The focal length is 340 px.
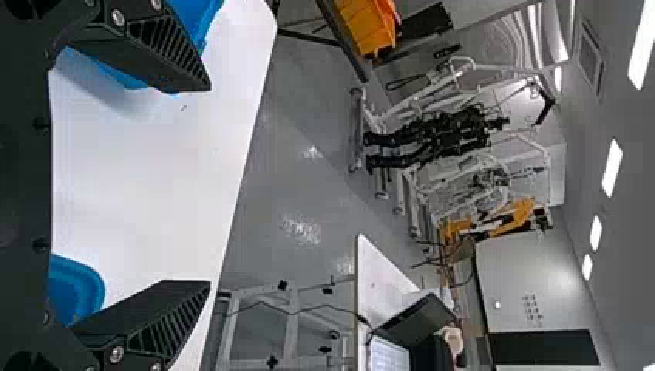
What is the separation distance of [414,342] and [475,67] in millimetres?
2895

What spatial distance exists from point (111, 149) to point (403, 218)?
4.106 m

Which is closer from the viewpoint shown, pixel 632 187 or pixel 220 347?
pixel 220 347

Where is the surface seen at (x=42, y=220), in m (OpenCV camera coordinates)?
(-0.079, 0.010, 0.090)

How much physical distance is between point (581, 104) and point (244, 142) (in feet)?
20.090

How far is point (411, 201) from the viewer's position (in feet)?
14.803

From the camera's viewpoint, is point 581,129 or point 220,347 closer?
point 220,347

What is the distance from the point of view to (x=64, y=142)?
13.37 inches

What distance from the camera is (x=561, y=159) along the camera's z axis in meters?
6.372

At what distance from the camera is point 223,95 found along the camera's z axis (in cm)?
57.8

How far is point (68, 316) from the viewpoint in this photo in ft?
0.854

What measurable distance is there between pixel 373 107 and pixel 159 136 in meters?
3.504

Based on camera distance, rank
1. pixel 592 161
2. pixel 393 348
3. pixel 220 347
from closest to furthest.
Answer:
pixel 393 348, pixel 220 347, pixel 592 161

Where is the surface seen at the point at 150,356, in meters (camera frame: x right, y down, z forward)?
(-0.070, 0.066, 0.127)

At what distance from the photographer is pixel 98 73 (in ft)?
1.274

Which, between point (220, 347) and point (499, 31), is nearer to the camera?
point (220, 347)

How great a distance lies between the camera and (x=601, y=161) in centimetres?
500.8

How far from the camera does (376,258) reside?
4.039 feet

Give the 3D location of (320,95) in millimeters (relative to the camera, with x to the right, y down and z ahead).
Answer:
(-103, -750, 2830)

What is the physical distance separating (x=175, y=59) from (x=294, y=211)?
6.496 feet

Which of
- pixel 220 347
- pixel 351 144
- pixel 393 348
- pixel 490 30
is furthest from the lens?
pixel 490 30

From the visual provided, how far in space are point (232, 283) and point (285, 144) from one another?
981mm

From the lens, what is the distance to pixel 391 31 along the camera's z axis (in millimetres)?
1430
